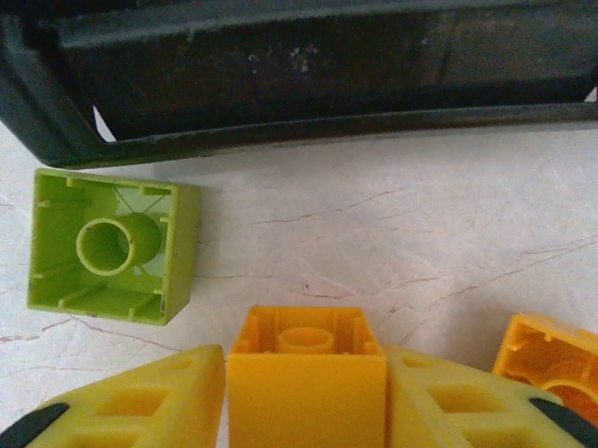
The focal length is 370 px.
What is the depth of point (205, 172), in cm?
10.0
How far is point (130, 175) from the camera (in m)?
0.101
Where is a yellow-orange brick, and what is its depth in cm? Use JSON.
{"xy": [307, 402], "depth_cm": 7.1}
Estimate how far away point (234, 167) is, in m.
0.100
